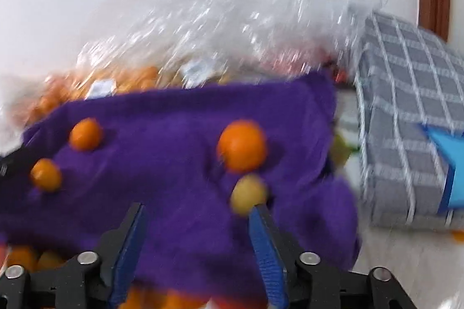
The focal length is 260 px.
### Which one is deeper in the image, the small round yellow-brown fruit seen at 251,192 or the purple towel?
[A] the purple towel
[B] the small round yellow-brown fruit
A

### the orange seen at 242,141 how wide
[A] 25 mm
[B] 16 mm
[C] 40 mm
C

